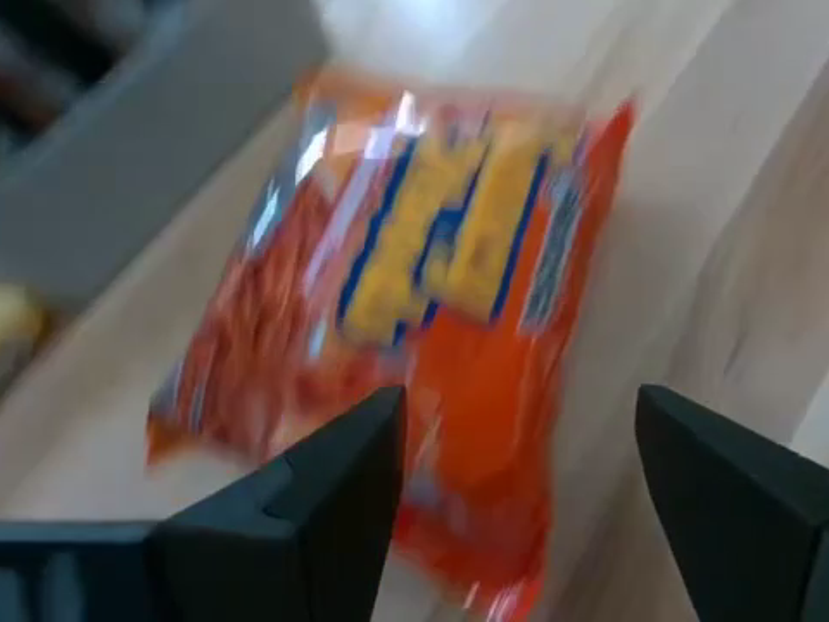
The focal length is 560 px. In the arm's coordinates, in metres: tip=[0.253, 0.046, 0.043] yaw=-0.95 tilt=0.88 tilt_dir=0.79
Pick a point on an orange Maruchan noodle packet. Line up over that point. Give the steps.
Orange Maruchan noodle packet: at (403, 279)
Where the gripper would land: (545, 454)
Error right in the picture ≈ -0.034 m
Error up in the picture ≈ 0.045 m
Picture right, in the arm's axes = (cos(yaw), sin(yaw)) = (cos(-0.95), sin(-0.95)) = (0.582, -0.813)
Picture up, in the arm's axes = (-sin(yaw), cos(yaw)) = (0.813, 0.582)
Move = error right × picture right + error up × picture up = -0.034 × (0.582, -0.813) + 0.045 × (0.813, 0.582) = (0.017, 0.054) m
Goal = tip + move = (0.253, 0.046) + (0.017, 0.054) = (0.270, 0.100) m
Length of the move = √(0.017² + 0.054²) = 0.057 m
Lined up before the move (within 0.02 m)? 0.057 ≥ 0.02, so no
